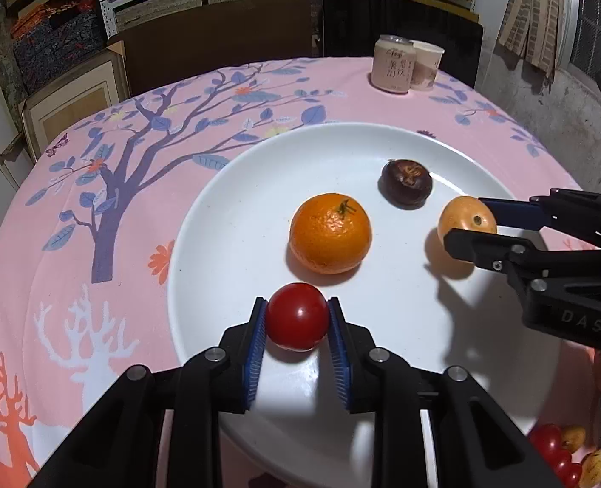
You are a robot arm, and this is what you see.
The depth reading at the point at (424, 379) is 7.0 cm.
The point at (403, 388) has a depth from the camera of 6.1 cm.
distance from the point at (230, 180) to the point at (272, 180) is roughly 3.3 cm
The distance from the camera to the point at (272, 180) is 18.6 cm.
